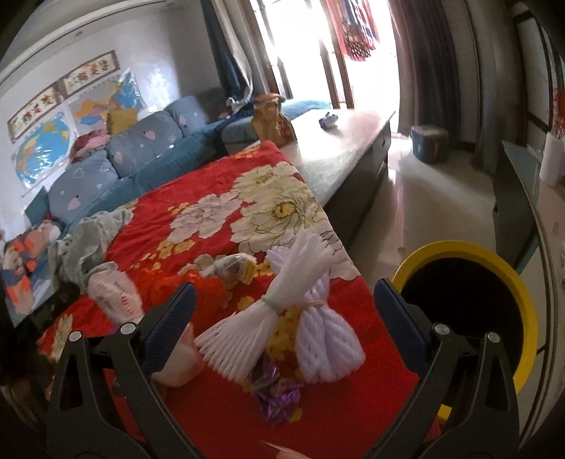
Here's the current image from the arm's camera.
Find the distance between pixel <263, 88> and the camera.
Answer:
~2.39 metres
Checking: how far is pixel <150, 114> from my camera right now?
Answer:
~2.27 metres
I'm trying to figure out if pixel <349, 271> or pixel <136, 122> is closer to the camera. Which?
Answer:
pixel <349, 271>
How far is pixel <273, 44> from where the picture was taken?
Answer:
~2.00 metres
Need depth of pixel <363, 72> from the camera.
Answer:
~2.07 metres
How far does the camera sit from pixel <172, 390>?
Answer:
~0.16 metres
